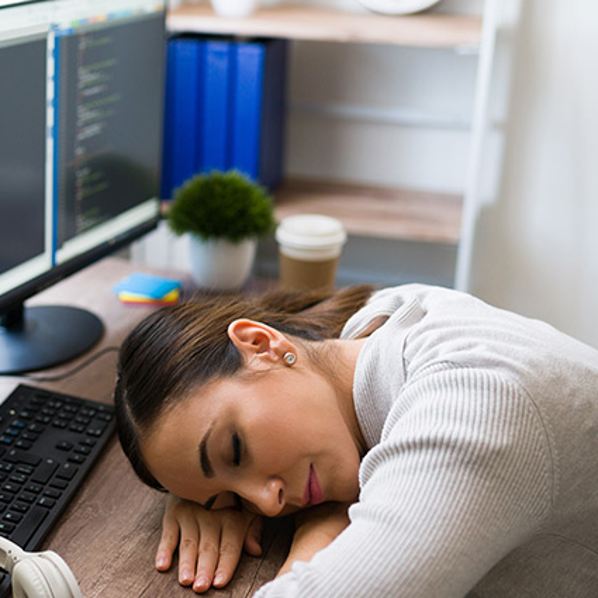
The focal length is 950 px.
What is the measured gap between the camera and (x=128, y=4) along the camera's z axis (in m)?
1.42

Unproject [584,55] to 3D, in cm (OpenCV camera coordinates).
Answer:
(64, -55, 211)

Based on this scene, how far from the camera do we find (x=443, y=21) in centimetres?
197

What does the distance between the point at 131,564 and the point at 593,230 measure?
1.61 meters

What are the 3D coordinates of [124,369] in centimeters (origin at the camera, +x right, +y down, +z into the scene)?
(-19, 8, 102)

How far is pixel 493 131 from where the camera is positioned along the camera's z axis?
2.21 metres

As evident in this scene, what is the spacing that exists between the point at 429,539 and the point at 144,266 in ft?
3.70

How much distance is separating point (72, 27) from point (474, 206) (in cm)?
95

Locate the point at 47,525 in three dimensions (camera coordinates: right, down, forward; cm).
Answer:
(-25, 23, 96)

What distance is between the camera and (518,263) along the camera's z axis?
2.30 meters

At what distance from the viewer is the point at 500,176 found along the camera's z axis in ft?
7.34

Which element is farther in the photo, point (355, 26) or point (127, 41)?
point (355, 26)

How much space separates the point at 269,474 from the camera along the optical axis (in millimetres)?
922

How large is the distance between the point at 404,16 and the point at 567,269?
2.38ft

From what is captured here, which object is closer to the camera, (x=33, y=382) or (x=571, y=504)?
(x=571, y=504)

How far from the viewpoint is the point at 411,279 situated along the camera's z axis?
7.73 ft

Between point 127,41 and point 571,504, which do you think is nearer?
point 571,504

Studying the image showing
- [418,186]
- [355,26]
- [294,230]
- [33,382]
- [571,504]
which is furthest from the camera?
[418,186]

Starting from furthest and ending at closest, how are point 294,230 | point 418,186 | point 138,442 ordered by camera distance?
point 418,186 > point 294,230 > point 138,442

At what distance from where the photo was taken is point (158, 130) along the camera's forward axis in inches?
62.8

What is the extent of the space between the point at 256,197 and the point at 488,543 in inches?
36.1

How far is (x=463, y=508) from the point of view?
2.37ft

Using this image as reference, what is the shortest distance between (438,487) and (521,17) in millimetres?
1630
